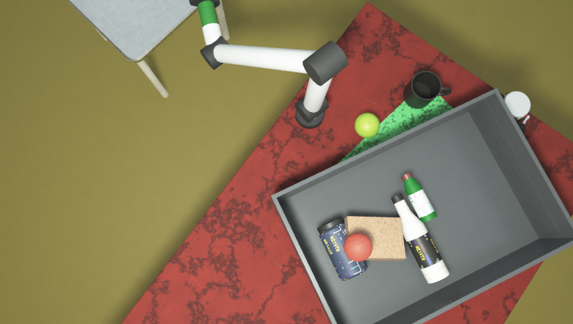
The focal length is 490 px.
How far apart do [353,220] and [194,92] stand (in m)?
1.212

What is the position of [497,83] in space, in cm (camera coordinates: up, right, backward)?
(35.5, 95.3, -220.3)

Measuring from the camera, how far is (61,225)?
206.0cm

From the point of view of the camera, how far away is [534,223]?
1269 millimetres

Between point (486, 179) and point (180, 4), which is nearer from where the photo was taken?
point (486, 179)

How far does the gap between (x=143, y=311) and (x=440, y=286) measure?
2.489 ft

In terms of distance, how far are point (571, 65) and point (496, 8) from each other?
0.423 meters

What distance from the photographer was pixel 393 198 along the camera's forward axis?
1250 millimetres

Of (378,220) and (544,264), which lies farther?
(544,264)

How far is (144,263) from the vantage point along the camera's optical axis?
2.042 meters

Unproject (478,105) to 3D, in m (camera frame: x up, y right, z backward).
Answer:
(0.147, 0.499, -1.271)

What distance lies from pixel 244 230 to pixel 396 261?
1.319 ft

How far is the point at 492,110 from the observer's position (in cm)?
121.3

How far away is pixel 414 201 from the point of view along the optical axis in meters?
1.254

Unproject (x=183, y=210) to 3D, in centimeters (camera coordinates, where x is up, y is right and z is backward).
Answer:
(-20.6, -43.9, -208.1)

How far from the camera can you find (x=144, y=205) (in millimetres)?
2081

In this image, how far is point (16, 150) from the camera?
2109mm

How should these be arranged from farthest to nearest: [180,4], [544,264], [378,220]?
[544,264] → [180,4] → [378,220]

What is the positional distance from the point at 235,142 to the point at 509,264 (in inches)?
49.99

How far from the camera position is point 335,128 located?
1.321m

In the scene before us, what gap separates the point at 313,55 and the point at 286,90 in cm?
127.2

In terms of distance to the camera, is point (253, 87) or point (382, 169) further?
point (253, 87)

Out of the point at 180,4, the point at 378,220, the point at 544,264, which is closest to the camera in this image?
the point at 378,220
